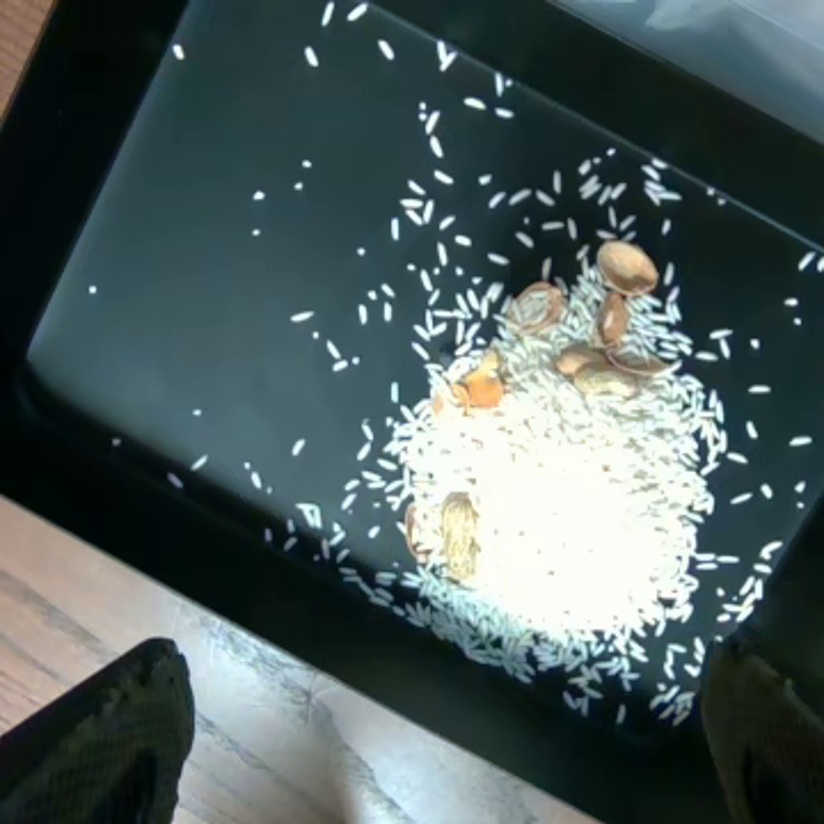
Right or left: which way to slide the gripper toward the black tray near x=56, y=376?
Options: left | right
left
Still short of the black tray after the jaws advance 11 cm straight ahead?
Options: No | Yes
Yes
